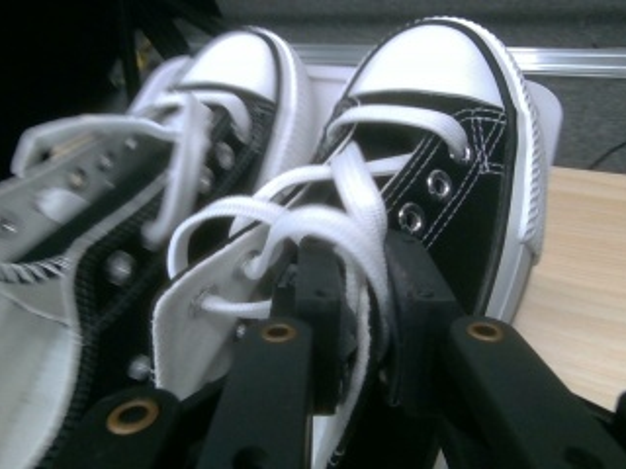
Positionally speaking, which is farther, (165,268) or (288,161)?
(288,161)

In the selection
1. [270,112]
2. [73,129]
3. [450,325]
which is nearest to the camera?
[450,325]

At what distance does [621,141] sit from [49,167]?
1230 mm

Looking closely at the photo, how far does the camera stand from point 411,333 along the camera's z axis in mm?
76

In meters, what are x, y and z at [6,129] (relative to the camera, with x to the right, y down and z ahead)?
(-0.666, -0.228, 0.923)

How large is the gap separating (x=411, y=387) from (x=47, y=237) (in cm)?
13.4

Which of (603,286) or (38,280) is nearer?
(38,280)

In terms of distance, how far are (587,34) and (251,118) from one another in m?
1.345

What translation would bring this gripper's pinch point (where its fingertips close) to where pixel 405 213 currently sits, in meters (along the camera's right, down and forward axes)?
(0.018, -0.013, 0.015)

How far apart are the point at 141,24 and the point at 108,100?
9.53 inches

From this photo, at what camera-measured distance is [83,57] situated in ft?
3.633

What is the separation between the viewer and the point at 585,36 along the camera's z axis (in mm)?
1157

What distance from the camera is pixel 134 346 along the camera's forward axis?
0.403 feet

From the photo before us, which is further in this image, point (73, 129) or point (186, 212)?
point (73, 129)

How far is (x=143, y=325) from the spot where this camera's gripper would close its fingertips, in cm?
6.5

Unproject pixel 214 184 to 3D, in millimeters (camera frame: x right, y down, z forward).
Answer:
(-37, -19, 162)

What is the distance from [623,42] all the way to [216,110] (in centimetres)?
136.6

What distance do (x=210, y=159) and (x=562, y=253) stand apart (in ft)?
0.965

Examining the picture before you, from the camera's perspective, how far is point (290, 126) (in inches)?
7.60

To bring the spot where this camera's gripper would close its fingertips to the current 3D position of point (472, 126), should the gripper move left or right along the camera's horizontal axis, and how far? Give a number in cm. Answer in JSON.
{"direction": "right", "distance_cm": 4.4}

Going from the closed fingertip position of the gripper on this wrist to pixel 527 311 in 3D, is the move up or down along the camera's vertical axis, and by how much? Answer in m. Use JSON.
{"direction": "down", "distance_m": 0.052}

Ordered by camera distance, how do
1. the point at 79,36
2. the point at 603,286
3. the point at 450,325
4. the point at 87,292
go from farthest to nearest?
the point at 79,36 → the point at 603,286 → the point at 87,292 → the point at 450,325

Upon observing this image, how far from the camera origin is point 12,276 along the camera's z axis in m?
0.128

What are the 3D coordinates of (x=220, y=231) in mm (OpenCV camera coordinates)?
(-29, -1, 135)

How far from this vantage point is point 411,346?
0.077m

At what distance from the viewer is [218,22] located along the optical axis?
122.1 centimetres

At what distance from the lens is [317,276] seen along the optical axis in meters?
0.085
